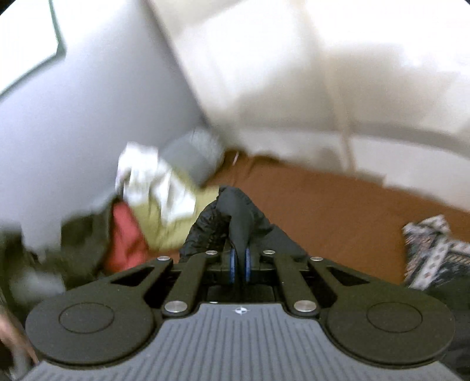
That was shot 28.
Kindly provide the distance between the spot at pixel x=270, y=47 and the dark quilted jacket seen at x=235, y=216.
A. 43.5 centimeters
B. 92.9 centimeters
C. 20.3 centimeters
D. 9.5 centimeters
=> A
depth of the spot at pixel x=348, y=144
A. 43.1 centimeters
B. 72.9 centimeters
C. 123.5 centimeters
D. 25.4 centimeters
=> A
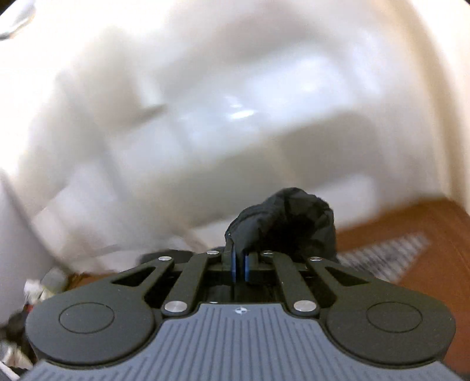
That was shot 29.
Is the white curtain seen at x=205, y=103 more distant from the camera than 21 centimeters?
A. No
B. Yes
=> B
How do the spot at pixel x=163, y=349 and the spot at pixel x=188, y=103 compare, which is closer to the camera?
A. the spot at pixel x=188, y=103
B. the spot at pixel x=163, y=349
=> B
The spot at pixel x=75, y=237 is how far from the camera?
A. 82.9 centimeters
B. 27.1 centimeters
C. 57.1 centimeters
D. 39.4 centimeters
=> A
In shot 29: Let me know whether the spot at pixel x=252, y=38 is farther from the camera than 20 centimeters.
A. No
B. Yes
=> B
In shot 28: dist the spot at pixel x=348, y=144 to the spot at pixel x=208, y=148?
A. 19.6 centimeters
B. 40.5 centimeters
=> B
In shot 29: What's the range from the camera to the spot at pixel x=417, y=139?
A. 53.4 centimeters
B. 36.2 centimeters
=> B
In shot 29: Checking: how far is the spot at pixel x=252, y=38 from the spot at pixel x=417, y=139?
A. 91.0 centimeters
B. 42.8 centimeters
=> B
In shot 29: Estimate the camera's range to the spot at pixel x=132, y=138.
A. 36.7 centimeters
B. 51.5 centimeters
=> B
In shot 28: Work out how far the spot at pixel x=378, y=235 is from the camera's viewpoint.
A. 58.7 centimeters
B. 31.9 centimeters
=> B
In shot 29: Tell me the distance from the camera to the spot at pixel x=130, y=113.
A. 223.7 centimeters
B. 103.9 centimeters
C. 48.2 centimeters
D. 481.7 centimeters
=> C
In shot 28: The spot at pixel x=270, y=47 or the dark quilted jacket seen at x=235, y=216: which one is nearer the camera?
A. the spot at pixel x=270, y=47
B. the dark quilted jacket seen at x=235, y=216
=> B
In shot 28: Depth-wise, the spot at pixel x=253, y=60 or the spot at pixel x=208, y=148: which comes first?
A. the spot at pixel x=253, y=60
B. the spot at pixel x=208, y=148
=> A
